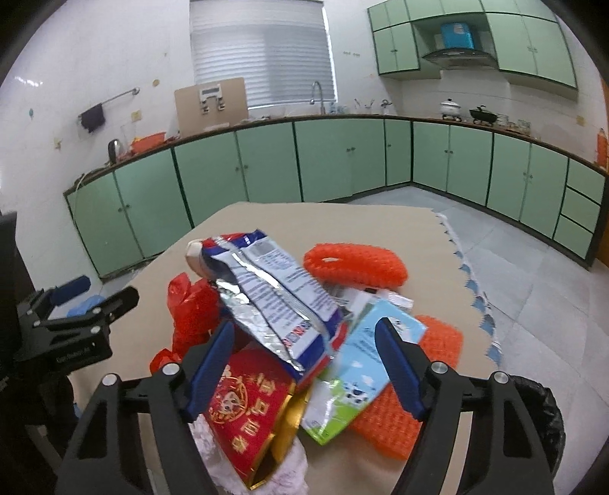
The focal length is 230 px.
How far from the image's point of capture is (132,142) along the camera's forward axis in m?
1.063

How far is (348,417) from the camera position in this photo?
0.123 meters

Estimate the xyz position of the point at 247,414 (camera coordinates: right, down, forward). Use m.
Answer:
(-0.035, 0.093, 0.115)

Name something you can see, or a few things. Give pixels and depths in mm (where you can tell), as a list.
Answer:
- blue-silver foil bag (274, 297): 155 mm
- milk carton (362, 369): 153 mm
- black-lined bin (541, 411)

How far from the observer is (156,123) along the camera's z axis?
1.408 metres

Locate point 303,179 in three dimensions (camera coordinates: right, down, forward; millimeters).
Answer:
(-18, -632, 1757)

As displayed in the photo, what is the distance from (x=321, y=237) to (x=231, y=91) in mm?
1671

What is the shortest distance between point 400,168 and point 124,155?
2.484 m

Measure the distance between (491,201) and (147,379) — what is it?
2.317 metres

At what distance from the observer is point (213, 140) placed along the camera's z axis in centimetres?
132.5

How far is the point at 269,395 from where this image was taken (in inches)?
4.77

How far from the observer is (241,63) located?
59.18 inches

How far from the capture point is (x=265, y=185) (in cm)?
164.5

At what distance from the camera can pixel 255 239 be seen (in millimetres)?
198

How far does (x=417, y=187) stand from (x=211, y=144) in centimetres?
207.5

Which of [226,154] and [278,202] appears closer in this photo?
[226,154]

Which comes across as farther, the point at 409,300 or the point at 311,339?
the point at 409,300

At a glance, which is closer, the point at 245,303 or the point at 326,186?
the point at 245,303
